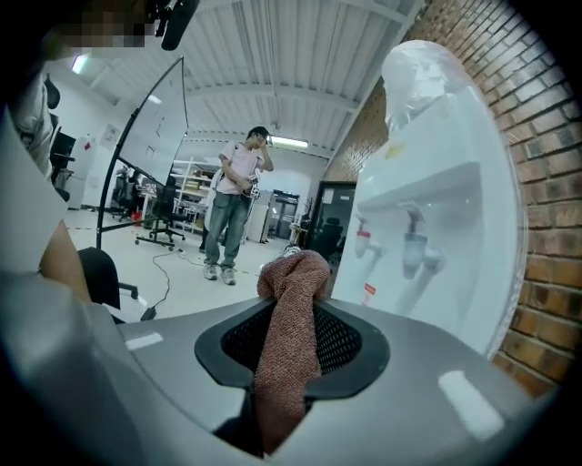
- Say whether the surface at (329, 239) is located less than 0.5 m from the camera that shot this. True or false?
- False
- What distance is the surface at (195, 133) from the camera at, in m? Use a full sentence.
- In this image, the depth of the surface at (195, 133) is roughly 3.17 m.
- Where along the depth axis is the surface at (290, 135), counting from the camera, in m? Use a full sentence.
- The camera is separated from the surface at (290, 135) by 2.91 m.
